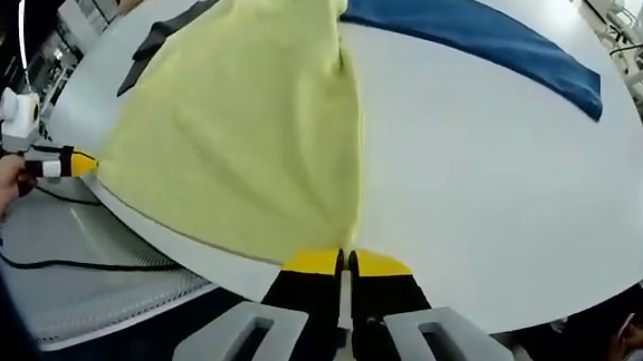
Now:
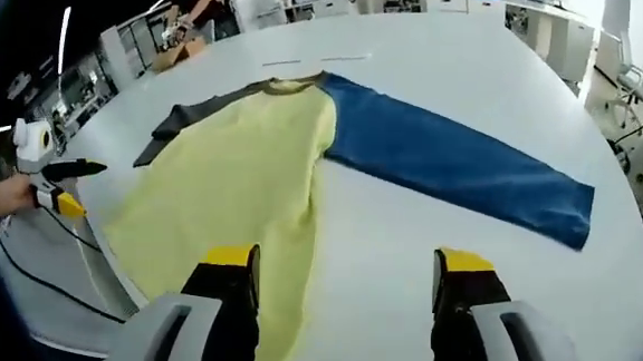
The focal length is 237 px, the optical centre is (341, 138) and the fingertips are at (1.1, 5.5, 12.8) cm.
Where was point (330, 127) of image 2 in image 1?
out of view
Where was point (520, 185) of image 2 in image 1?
[537, 53]
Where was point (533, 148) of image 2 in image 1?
[539, 29]
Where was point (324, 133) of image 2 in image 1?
[337, 0]
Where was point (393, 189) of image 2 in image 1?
[421, 43]
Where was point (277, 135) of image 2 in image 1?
[283, 10]
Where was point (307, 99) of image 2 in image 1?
out of view
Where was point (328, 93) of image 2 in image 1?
out of view
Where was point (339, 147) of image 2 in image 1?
[356, 11]
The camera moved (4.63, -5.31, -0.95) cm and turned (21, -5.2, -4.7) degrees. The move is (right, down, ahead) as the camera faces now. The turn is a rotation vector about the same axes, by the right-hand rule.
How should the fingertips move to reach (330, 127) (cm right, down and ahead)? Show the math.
In image 1: out of view, so can't triangulate
Depth ≈ 29.2 cm
Right of the camera = (x − centre x) × depth / focal length = (330 − 341) × 29.2 / 237 = -1.4 cm
Down from the camera = (y − centre y) × depth / focal length = (127 − 138) × 29.2 / 237 = -1.4 cm
From the fingertips = (right, down, depth) − fingertips = (-1.4, -1.4, 29.2) − (1.1, 5.5, 12.8) = (-2.5, -6.9, 16.4) cm
Would the fingertips close on that exact spot? no
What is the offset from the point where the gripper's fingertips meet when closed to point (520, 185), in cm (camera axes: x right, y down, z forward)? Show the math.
In image 1: (537, 53)
Lens distortion: too large to triangulate
Depth ≈ 17.6 cm
Right of the camera ≈ 17.1 cm
Down from the camera ≈ 4.5 cm
From the fingertips = (right, down, depth) − fingertips = (17.1, 4.5, 17.6) − (1.1, 5.5, 12.8) = (16.0, -1.0, 4.8) cm
Would the fingertips close on that exact spot? no
